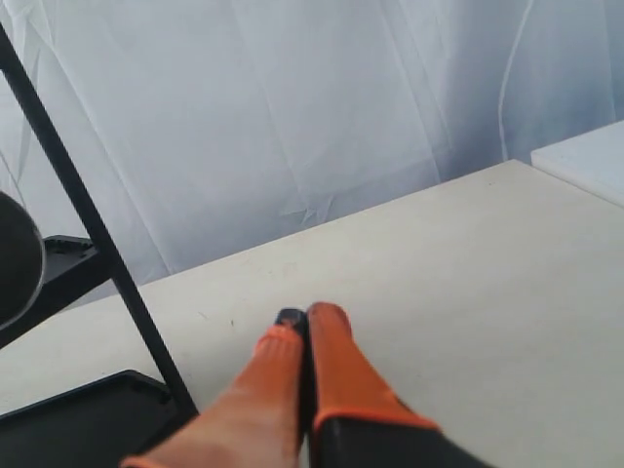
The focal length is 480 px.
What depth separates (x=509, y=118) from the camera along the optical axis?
31.67 inches

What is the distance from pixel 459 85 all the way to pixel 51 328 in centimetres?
71.4

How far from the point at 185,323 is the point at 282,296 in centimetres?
12.3

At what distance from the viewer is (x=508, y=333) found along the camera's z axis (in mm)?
417

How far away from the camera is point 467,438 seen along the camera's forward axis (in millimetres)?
338

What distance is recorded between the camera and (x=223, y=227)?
0.795 m

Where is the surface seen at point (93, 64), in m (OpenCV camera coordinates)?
(-0.308, -0.212, 0.686)

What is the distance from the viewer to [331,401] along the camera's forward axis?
0.075 metres

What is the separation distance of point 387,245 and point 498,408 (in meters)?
0.287

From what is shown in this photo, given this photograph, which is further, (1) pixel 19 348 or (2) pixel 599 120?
(2) pixel 599 120

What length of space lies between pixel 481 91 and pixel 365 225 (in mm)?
308

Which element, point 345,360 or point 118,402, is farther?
point 118,402

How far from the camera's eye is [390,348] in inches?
17.39

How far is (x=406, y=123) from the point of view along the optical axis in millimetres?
779

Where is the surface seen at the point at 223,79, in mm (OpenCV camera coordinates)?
(-129, -200, 715)

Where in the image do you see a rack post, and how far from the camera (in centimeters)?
(93,235), 35.1 centimeters

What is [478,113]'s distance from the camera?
79.3 cm

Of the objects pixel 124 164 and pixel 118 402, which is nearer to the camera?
pixel 118 402
